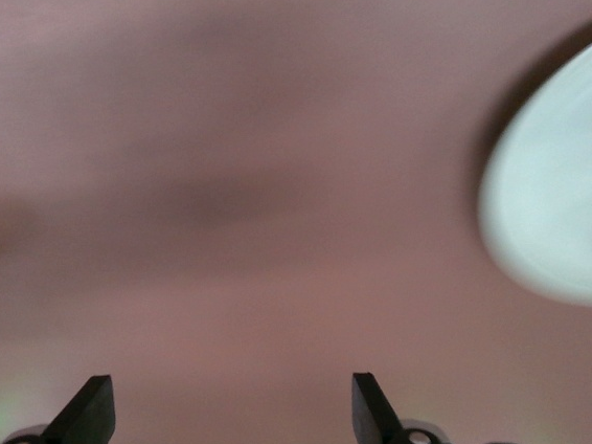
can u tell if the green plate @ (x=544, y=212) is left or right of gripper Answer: That's right.
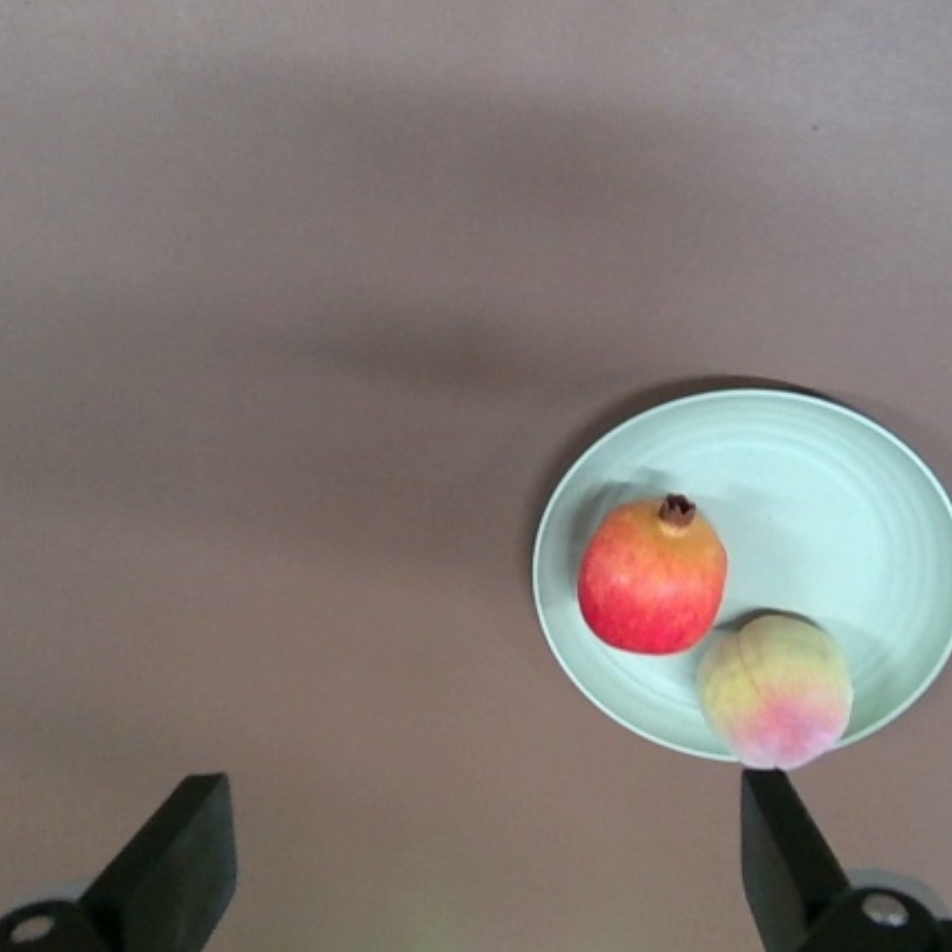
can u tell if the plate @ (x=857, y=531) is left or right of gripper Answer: That's right.
